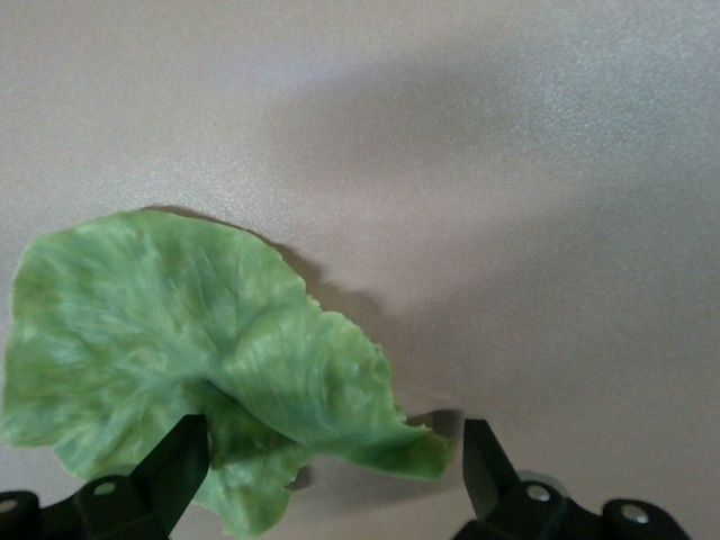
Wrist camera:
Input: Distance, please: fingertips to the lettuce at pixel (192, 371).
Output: Around 5.9cm.
